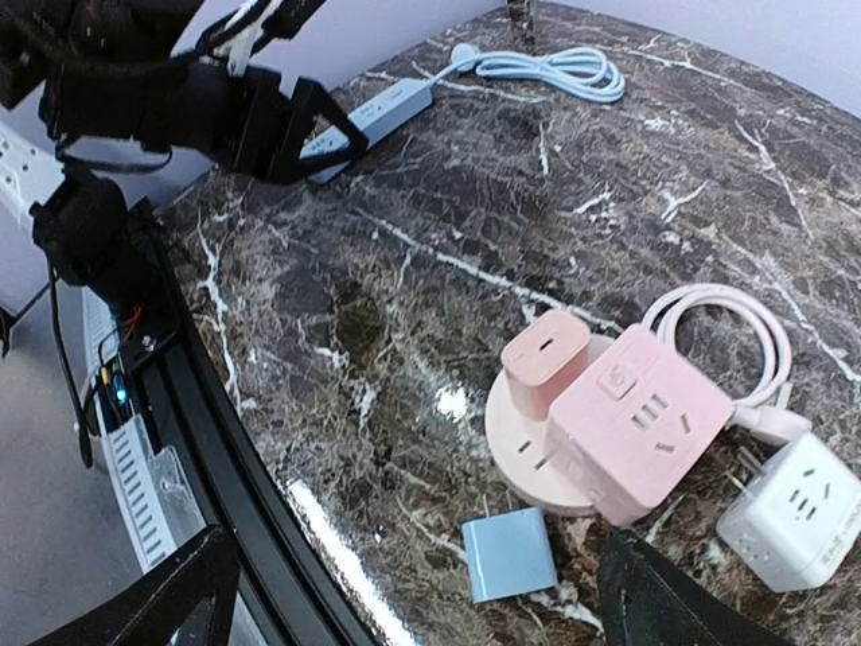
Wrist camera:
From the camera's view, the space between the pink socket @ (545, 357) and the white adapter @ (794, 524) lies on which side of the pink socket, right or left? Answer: right
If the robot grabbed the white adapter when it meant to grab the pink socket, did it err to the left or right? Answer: right
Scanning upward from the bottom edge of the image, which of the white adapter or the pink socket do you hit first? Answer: the white adapter
